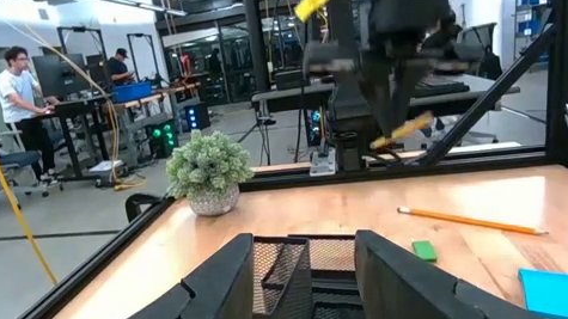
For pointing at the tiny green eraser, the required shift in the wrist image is down.
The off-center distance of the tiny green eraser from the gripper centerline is 7.2 in to the right.
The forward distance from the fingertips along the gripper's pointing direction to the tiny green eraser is 12.6 in.
